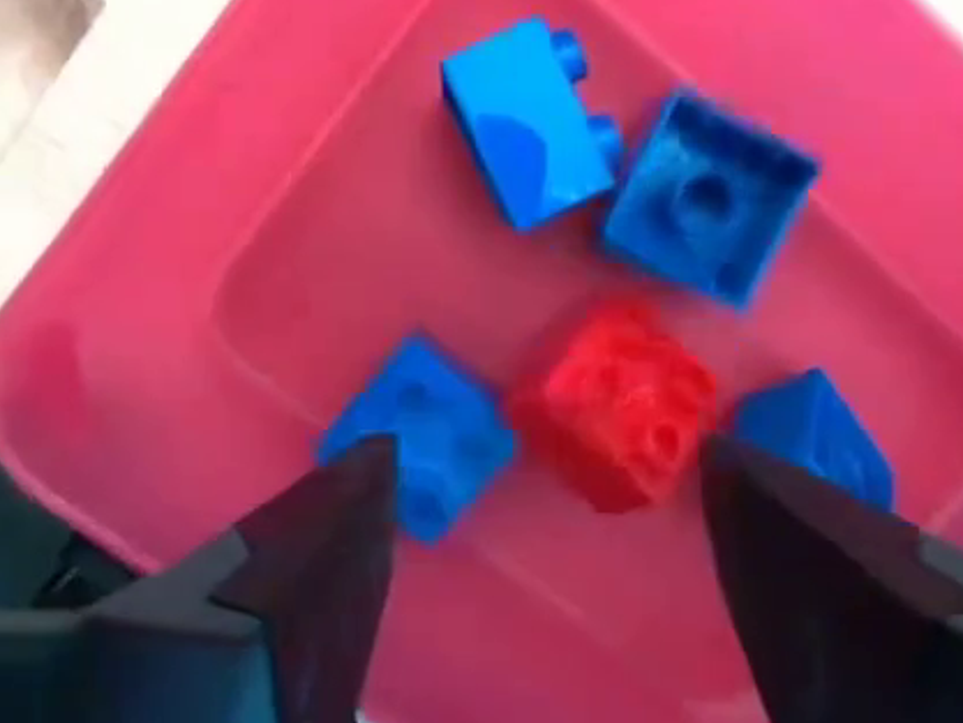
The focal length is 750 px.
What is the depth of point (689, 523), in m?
0.176
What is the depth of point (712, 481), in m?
0.100
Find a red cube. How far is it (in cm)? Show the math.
Pixel: (626, 412)
Opposite edges: (559, 473), (685, 347)
Size in pixels = √((685 − 559)² + (473 − 347)²) = 178 px
Real size ≈ 3.6 cm
Depth = focal length × real size / size in pixels = 750 × 3.6 / 178 = 15.2 cm
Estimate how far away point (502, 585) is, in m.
0.176
